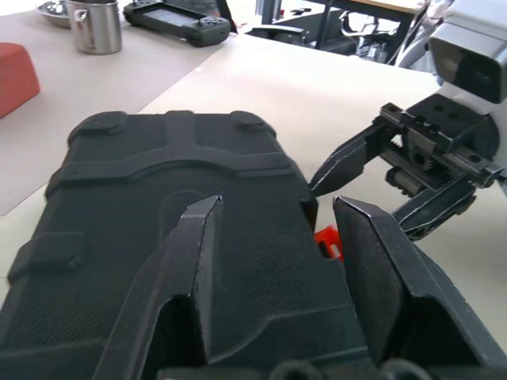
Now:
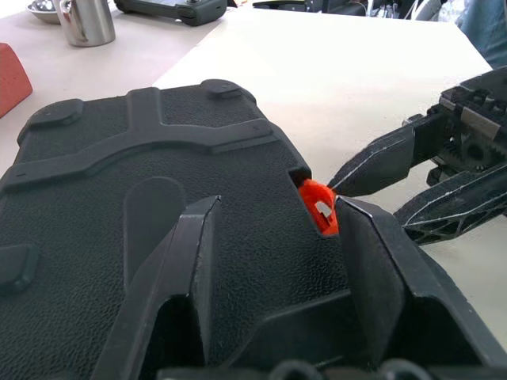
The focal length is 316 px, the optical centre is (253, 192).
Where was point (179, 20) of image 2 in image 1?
[184, 39]
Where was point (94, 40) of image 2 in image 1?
[102, 49]
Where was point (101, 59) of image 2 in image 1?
[107, 68]
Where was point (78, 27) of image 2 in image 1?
[89, 35]
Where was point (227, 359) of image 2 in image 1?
on the gripper
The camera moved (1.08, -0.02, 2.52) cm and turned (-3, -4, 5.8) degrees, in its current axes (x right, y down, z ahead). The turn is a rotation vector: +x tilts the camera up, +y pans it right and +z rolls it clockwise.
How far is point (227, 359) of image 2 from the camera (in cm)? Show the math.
Match in image 1: it moves with the camera, so can't triangulate
Estimated depth ≈ 8.2 cm
